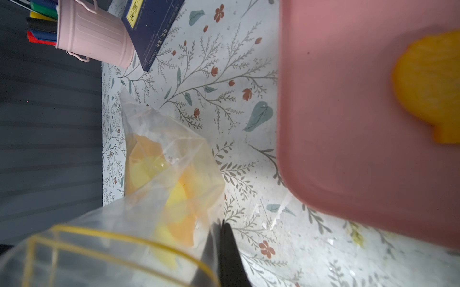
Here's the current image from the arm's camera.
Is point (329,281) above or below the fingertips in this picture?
below

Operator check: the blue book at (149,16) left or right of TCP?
left

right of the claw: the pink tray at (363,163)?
yes

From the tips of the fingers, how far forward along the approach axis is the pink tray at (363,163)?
about 2.1 centimetres

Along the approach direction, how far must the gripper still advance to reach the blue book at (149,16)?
about 25.6 centimetres

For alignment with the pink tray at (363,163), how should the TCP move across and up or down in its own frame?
right by 8.6 centimetres, then up by 3.1 centimetres

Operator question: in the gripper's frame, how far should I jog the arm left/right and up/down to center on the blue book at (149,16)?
left by 12.3 centimetres, then up by 14.1 centimetres

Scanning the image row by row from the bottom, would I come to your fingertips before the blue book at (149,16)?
yes

